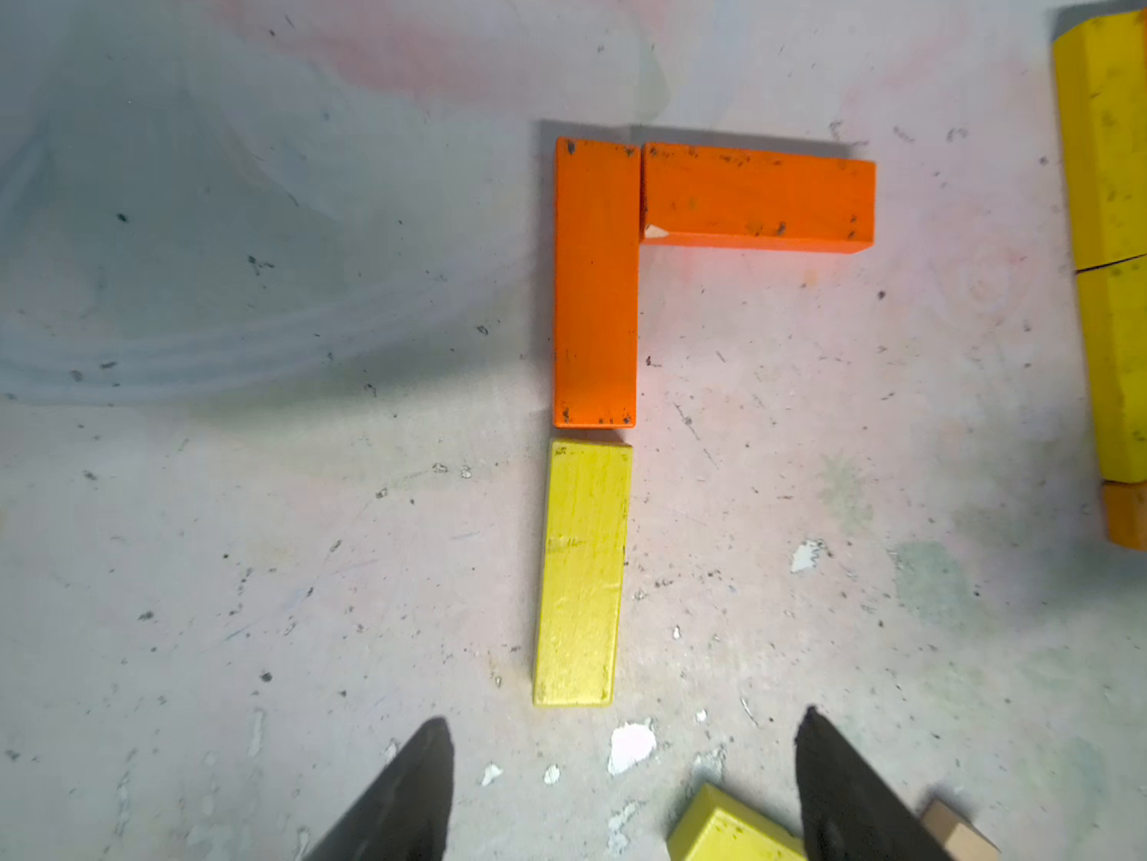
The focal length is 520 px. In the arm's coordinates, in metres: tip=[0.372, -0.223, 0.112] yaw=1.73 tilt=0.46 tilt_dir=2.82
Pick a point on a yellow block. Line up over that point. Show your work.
Yellow block: at (583, 574)
Spot straight below the gripper: (570, 566)
Gap right in the picture: about 0.004 m
Gap up in the picture: about -0.003 m
Picture right, in the arm's axes = (cos(yaw), sin(yaw)) = (cos(1.73), sin(1.73)) = (-0.159, 0.987)
Picture up, in the arm's axes = (-sin(yaw), cos(yaw)) = (-0.987, -0.159)
Move = gap right * picture right + gap up * picture up = 0.004 * (-0.159, 0.987) + (-0.003) * (-0.987, -0.159) = (0.002, 0.004) m
Goal = tip + move = (0.372, -0.223) + (0.002, 0.004) = (0.374, -0.219) m
Distance to move = sqrt(0.002^2 + 0.004^2) = 0.004 m
Already lined up (within 0.02 m)? 0.004 < 0.02, so yes
